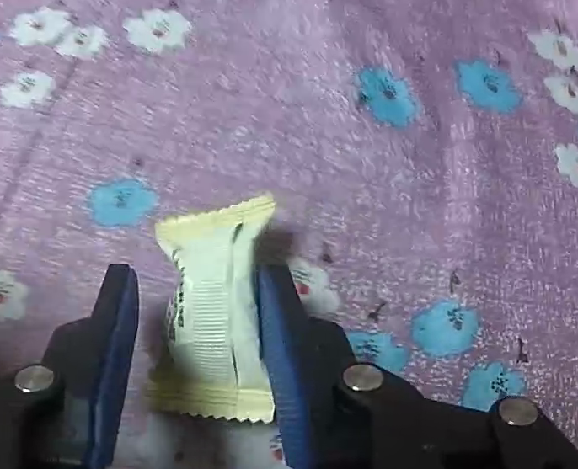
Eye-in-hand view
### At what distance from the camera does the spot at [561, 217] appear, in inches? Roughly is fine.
6 in.

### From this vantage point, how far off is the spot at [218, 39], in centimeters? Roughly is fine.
18 cm.

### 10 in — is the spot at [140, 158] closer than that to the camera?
Yep.

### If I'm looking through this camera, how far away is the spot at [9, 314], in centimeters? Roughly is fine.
13 cm.

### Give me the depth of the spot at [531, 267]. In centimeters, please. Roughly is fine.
15 cm.

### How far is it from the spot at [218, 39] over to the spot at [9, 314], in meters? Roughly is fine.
0.12 m.

